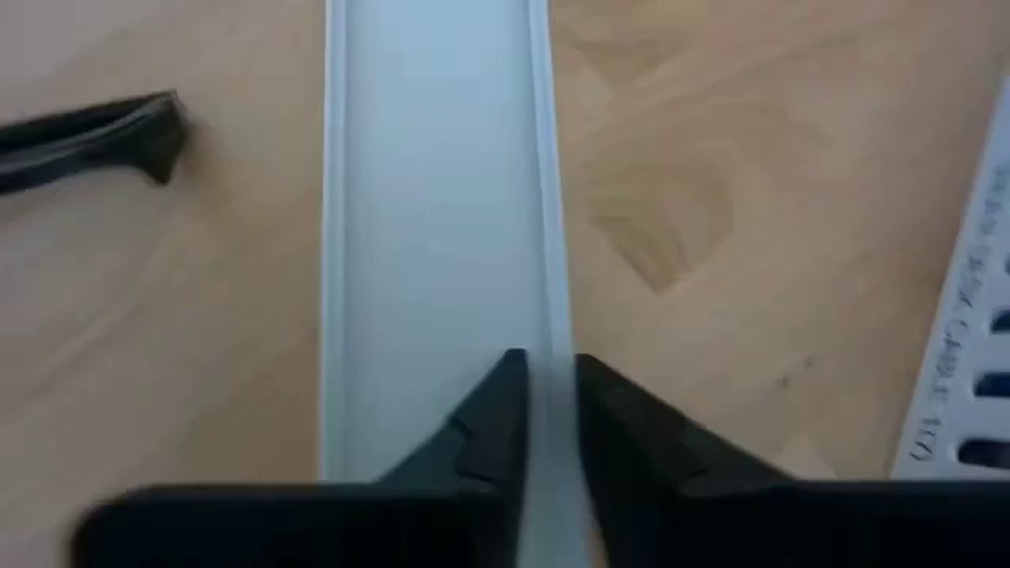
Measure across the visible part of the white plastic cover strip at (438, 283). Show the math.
True size ~ 4.7 cm
Endpoints: (324, 283), (565, 283)
Apparent size = 565 - 324 = 241 px
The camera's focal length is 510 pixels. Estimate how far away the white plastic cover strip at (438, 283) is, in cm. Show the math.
Distance from the camera = focal length * true size / apparent size = 510 * 4.7 / 241 = 9.9 cm
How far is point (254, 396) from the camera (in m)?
0.095
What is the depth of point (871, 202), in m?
0.112
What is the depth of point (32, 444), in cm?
9.5
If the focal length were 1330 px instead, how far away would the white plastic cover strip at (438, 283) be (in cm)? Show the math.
Distance from the camera = focal length * true size / apparent size = 1330 * 4.7 / 241 = 25.9 cm
